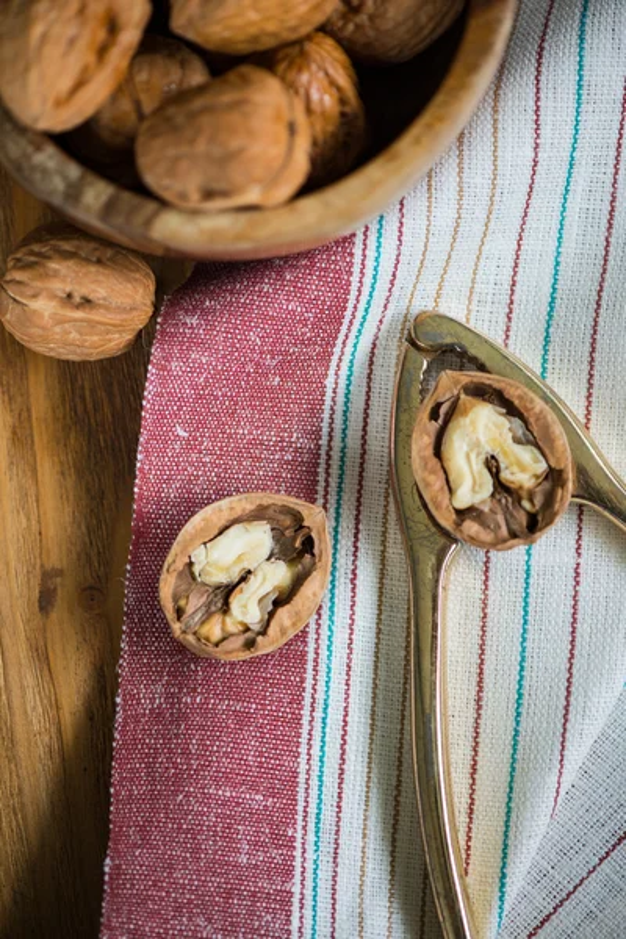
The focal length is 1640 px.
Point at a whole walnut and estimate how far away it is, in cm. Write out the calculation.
Pixel: (227, 143)
Endpoints: (136, 163), (309, 125)
Span in the image = √((309 − 136)² + (163 − 125)²) = 177 px
True span ≈ 3.7 cm
Distance = focal length × true span / span in the image = 1640 × 3.7 / 177 = 34.3 cm
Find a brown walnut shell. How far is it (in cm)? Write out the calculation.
Pixel: (501, 506)
Endpoints: (446, 371), (529, 543)
Span in the image = √((529 − 446)² + (543 − 371)²) = 191 px
True span ≈ 4.4 cm
Distance = focal length × true span / span in the image = 1640 × 4.4 / 191 = 37.8 cm
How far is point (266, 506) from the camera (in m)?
0.39
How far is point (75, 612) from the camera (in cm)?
41.9
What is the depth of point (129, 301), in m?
0.39
